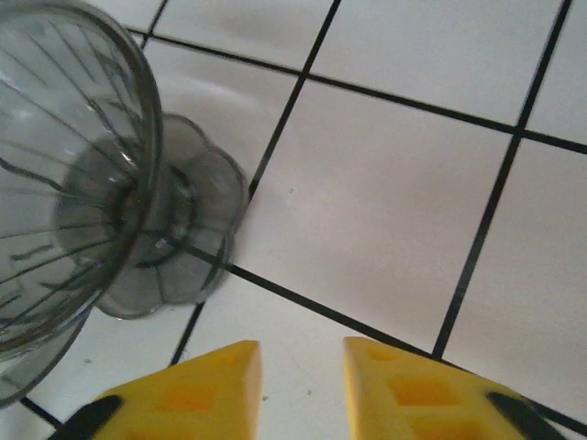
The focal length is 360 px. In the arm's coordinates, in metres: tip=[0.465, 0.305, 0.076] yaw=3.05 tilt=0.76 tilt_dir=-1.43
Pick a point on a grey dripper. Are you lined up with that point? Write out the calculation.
Grey dripper: at (83, 183)
Going straight down, the gripper lands at: (331, 345)
Gap right in the picture ≈ -0.110 m
Gap up in the picture ≈ 0.074 m
Picture right, in the arm's axes = (cos(yaw), sin(yaw)) = (cos(3.05), sin(3.05)) = (-0.996, 0.091)
Picture up, in the arm's axes = (-sin(yaw), cos(yaw)) = (-0.091, -0.996)
Move = gap right × picture right + gap up × picture up = -0.110 × (-0.996, 0.091) + 0.074 × (-0.091, -0.996) = (0.103, -0.084) m
Goal = tip + move = (0.465, 0.305) + (0.103, -0.084) = (0.568, 0.221) m
Distance to move = √(0.103² + (-0.084)²) = 0.133 m
Lined up (within 0.02 m)? 0.133 ≥ 0.02, so no
